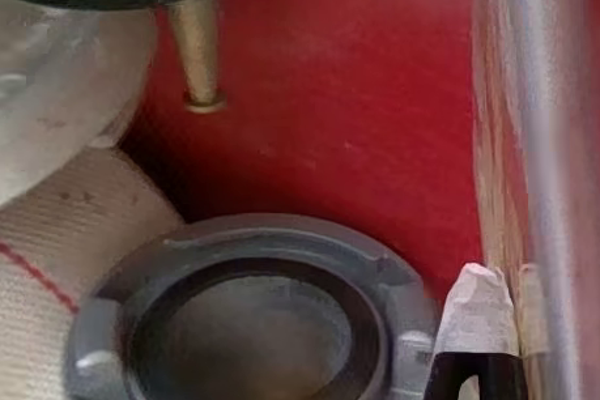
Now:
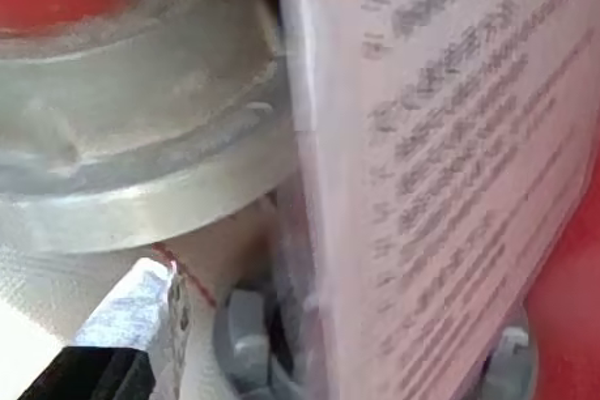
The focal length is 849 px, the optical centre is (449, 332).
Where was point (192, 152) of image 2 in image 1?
out of view
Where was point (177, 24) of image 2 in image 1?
out of view
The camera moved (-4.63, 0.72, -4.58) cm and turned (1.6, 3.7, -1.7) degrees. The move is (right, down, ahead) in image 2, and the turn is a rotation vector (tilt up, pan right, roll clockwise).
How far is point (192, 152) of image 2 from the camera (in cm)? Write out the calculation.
Match in image 1: out of view, so can't triangulate
Estimated depth ≈ 19.4 cm
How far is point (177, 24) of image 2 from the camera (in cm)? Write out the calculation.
Match in image 1: out of view, so can't triangulate
Estimated depth ≈ 18.3 cm
